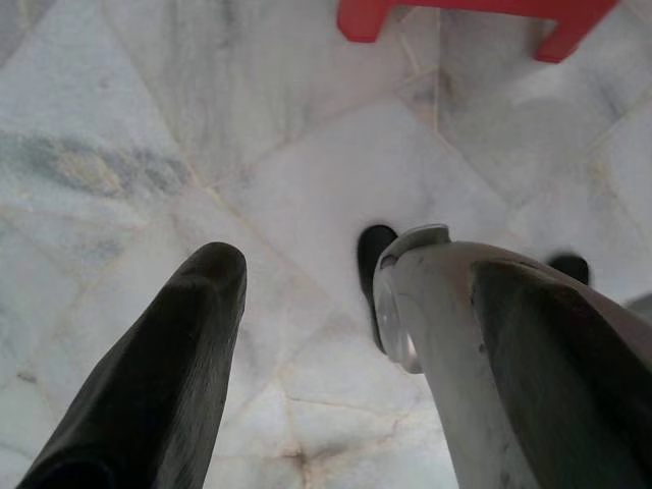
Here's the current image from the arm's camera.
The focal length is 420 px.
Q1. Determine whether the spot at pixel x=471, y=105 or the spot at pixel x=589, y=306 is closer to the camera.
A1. the spot at pixel x=589, y=306

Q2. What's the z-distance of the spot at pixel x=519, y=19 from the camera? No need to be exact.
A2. ~58 centimeters

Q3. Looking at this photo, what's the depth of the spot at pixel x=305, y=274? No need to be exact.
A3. ~62 centimeters

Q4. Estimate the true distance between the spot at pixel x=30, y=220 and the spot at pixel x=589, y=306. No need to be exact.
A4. ~74 centimeters

